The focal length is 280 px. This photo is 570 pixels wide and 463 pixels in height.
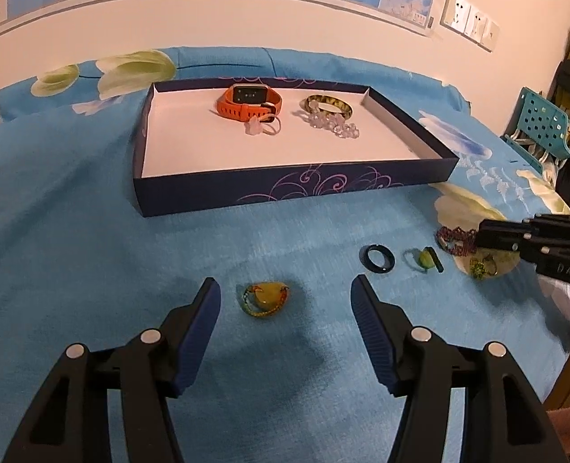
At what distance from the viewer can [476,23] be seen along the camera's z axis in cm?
39.5

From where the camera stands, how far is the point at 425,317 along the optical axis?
0.15 m

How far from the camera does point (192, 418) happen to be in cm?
9.6

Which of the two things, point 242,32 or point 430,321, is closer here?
point 430,321

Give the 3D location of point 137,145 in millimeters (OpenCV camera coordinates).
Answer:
(-105, -59, 168)

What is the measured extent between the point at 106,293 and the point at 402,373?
143 mm

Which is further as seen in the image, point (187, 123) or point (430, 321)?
point (187, 123)

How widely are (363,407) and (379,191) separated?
17.3 centimetres

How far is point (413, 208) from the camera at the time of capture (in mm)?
220

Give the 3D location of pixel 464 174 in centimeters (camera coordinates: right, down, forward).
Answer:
(22.6, -6.8, 28.7)

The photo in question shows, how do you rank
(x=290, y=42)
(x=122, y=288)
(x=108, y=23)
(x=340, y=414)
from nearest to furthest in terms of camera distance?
(x=340, y=414) → (x=122, y=288) → (x=108, y=23) → (x=290, y=42)

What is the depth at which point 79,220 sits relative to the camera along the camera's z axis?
15.1cm

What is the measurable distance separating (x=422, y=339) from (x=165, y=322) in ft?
0.27

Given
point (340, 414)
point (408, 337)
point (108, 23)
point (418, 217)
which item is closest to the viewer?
point (408, 337)

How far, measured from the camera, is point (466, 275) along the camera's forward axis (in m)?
0.18

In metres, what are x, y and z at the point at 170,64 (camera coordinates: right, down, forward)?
(-0.166, -0.236, 0.317)

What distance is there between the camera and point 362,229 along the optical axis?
19.2 cm

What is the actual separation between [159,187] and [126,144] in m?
0.10

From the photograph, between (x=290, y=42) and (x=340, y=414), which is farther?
(x=290, y=42)

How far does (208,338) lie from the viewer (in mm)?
99

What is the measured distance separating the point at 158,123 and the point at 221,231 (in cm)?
15.6

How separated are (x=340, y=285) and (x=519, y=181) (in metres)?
0.40

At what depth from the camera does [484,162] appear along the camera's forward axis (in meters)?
0.33
